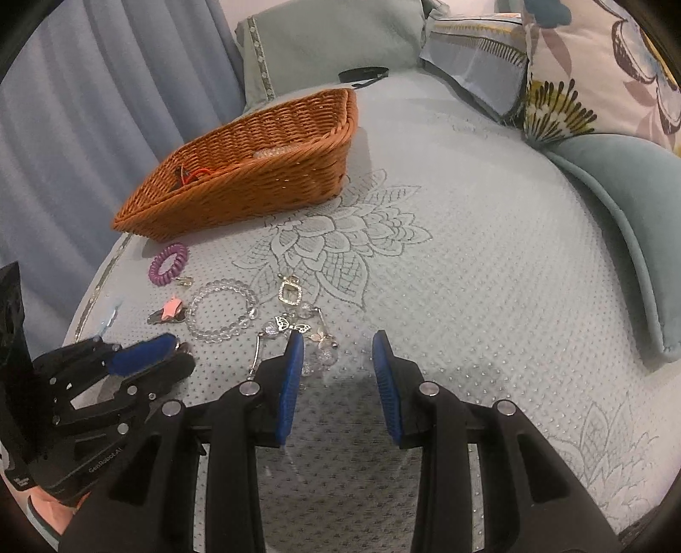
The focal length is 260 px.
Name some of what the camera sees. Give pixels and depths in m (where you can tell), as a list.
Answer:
- square pendant (290,293): 0.166 m
- blue curtain (85,106)

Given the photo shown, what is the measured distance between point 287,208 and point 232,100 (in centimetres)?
102.9

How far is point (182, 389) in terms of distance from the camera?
13.9cm

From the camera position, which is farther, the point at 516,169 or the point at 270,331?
the point at 516,169

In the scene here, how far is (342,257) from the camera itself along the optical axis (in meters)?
0.175

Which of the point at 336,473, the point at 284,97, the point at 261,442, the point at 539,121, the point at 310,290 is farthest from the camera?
the point at 284,97

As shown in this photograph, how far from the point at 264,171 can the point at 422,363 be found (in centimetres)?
15.6

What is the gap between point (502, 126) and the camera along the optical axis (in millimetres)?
288

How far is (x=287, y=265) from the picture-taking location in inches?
7.22

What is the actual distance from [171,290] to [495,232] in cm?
27.3

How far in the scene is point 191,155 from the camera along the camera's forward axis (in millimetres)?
326

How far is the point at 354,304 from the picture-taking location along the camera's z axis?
15.0 centimetres

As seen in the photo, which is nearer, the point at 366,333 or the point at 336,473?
the point at 336,473

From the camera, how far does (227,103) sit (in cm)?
83.9

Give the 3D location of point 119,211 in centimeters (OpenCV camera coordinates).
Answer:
(-27.1, -8.1, 23.2)

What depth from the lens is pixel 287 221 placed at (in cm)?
21.7

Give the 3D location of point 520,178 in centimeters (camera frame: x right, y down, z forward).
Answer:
(17.9, -9.6, 19.9)

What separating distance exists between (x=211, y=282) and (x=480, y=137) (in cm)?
34.2
